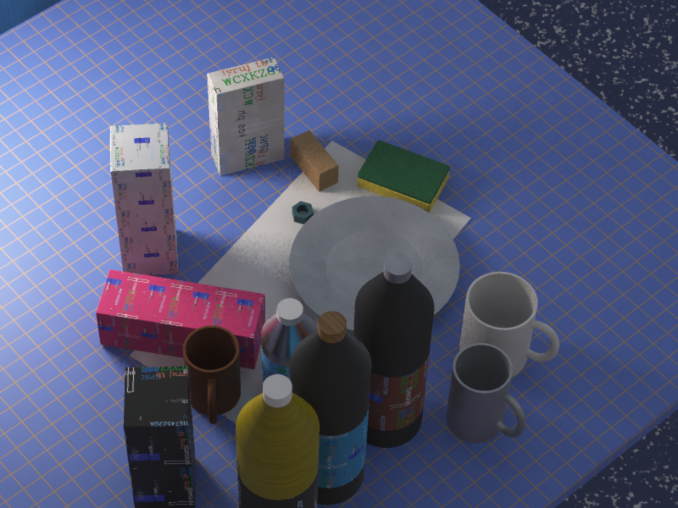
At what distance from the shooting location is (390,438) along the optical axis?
2.15 meters

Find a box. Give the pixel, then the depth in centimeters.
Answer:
(247, 115), 232.9 centimeters

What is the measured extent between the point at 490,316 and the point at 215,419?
377mm

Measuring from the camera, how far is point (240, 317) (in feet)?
7.17

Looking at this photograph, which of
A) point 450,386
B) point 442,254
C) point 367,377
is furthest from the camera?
point 442,254

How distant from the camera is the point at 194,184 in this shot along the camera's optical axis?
2397mm

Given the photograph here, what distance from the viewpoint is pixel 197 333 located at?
214.4cm

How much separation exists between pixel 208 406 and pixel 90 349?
0.21m

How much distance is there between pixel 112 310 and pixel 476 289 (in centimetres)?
44.1

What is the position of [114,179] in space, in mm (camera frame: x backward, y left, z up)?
(-2147, 265, 89)

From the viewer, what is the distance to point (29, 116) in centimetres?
246.2

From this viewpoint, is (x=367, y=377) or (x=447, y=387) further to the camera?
(x=447, y=387)

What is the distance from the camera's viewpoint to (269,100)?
2.32 metres

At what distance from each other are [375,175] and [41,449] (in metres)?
0.57

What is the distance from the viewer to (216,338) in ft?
7.09

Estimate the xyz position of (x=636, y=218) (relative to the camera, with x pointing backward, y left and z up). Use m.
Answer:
(-2.381, -0.390, 0.047)

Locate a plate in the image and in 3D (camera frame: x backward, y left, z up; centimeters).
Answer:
[362,248], at (-233.4, -3.0, 0.7)

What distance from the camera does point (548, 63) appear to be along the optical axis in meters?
2.54

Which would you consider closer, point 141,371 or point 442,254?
point 141,371
